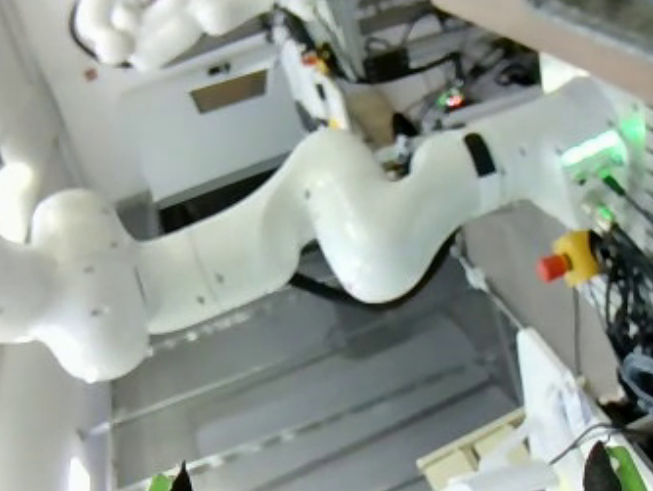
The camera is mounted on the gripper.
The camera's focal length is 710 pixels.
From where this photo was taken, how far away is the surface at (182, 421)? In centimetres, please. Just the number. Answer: 398.6
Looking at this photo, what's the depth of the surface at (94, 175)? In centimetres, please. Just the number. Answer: 591.1
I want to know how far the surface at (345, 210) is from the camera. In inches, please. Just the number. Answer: 30.8
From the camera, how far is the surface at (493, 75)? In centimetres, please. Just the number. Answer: 255.0
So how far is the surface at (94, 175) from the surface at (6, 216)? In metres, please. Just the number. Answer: 2.074
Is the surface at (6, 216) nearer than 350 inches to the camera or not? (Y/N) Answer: Y.
